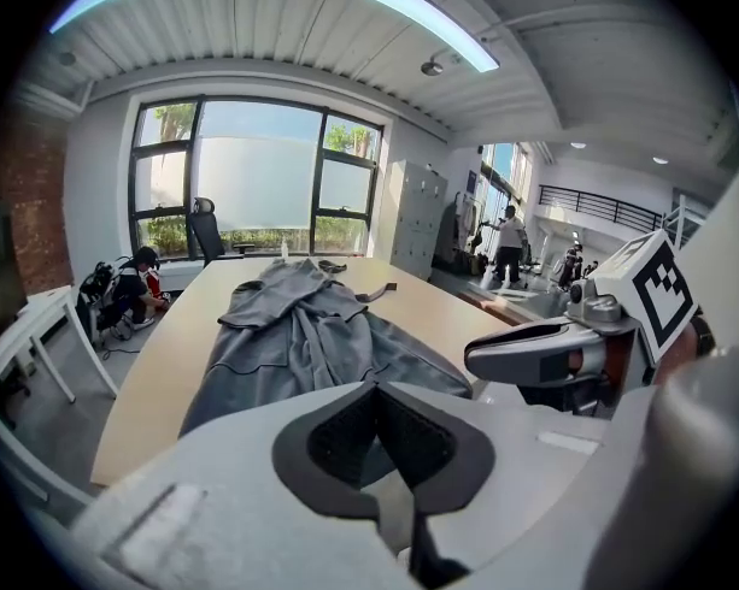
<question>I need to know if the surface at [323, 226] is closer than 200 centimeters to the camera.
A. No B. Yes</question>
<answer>A</answer>
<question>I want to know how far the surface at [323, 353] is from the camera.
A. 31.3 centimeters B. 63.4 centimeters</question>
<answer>A</answer>
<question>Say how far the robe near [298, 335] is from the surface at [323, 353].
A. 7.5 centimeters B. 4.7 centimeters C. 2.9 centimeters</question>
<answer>A</answer>
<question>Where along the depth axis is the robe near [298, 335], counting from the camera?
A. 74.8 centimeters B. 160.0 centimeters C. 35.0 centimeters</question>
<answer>C</answer>
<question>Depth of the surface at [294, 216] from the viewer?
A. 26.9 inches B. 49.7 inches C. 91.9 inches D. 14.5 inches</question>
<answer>C</answer>
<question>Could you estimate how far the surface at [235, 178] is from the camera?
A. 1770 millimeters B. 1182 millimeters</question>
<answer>A</answer>
